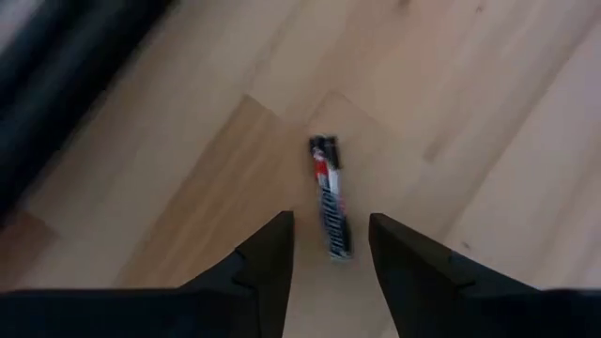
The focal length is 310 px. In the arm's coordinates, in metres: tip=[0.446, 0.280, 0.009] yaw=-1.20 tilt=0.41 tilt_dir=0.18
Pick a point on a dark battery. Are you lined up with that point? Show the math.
Dark battery: pixel (328, 196)
Where the gripper would land: (330, 225)
Offset right in the picture: about -0.001 m
Offset up in the picture: about 0.011 m
Picture right, in the arm's axes = (cos(yaw), sin(yaw)) = (cos(-1.20), sin(-1.20)) = (0.362, -0.932)
Picture up, in the arm's axes = (-sin(yaw), cos(yaw)) = (0.932, 0.362)
Move = offset right * picture right + offset up * picture up = -0.001 * (0.362, -0.932) + 0.011 * (0.932, 0.362) = (0.010, 0.005) m
New position = tip + move = (0.446, 0.280) + (0.010, 0.005) = (0.456, 0.285) m
Distance to move = sqrt(0.010^2 + 0.005^2) = 0.011 m
Lined up (within 0.02 m)? 0.011 < 0.02, so yes
